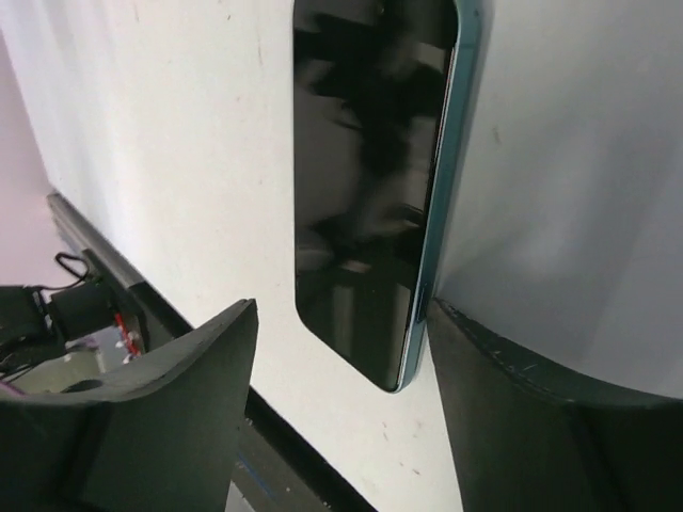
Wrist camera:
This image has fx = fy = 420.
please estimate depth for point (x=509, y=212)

Approximately 11.9cm.

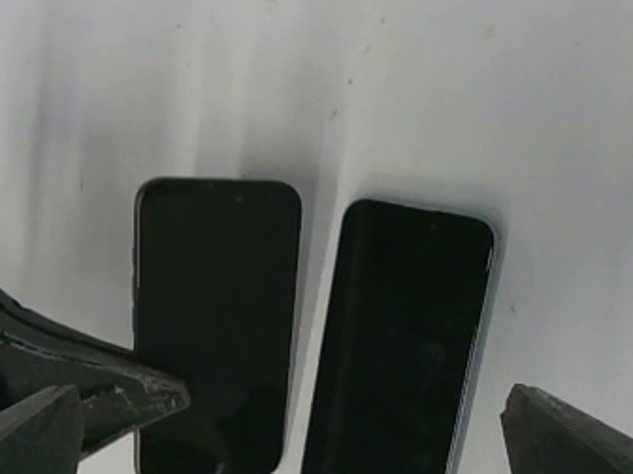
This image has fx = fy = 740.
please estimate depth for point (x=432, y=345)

Approximately 31.5cm.

